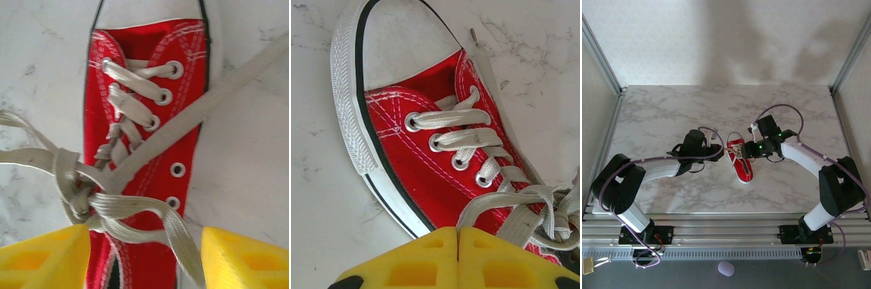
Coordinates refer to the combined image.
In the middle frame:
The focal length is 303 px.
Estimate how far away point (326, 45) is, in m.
0.171
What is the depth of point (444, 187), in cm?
15.6
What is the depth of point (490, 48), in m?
0.255
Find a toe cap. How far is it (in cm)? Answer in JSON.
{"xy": [398, 36], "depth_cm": 14.7}
